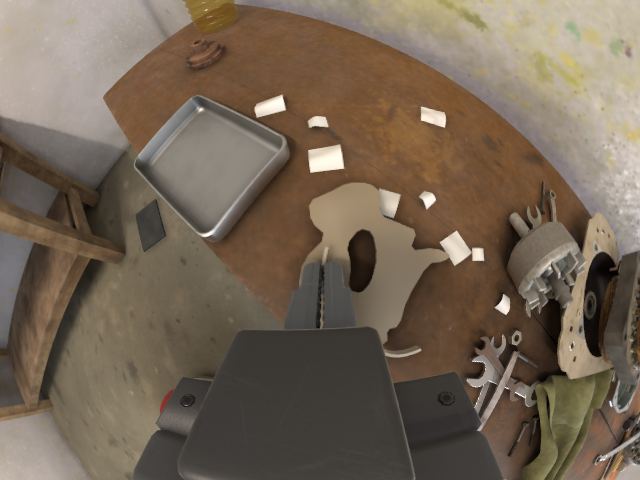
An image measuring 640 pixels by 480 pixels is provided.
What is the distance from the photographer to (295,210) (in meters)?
0.204

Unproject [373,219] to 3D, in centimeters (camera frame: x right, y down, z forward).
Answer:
(4.0, -1.5, 17.9)

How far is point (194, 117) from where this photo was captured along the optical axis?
0.237 metres

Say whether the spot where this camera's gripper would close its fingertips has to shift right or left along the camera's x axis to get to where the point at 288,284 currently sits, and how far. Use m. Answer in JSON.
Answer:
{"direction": "left", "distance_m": 0.027}

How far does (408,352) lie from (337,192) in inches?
5.31

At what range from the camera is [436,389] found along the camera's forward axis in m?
0.050

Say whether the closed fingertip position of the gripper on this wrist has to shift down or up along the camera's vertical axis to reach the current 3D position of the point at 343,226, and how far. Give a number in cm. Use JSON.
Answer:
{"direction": "up", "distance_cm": 3.3}

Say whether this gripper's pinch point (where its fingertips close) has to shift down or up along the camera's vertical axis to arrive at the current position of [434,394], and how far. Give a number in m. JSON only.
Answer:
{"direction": "down", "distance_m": 0.016}

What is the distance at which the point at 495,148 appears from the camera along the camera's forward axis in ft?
0.689

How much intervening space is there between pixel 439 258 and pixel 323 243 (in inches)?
3.60

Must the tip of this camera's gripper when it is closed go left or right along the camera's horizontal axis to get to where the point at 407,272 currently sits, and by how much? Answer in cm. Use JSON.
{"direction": "right", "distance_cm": 6.2}

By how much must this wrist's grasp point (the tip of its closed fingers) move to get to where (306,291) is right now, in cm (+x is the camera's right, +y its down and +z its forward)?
(-0.9, 0.4, -4.1)

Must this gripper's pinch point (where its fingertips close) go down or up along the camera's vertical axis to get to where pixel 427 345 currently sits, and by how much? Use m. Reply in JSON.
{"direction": "down", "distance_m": 0.063}

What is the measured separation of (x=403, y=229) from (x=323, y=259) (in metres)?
0.066

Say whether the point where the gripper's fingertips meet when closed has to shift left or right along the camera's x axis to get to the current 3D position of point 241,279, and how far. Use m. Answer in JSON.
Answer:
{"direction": "left", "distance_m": 0.067}

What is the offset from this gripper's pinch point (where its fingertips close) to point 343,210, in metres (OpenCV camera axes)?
(0.016, -0.046, 0.018)

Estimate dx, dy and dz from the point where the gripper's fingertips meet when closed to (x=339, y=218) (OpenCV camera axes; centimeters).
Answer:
(1.3, -3.9, 1.7)

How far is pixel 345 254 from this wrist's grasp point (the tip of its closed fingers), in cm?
2.2

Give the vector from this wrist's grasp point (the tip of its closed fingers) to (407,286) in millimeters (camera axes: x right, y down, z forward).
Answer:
(62, 11, 1)

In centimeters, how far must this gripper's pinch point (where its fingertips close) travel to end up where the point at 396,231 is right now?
6.3
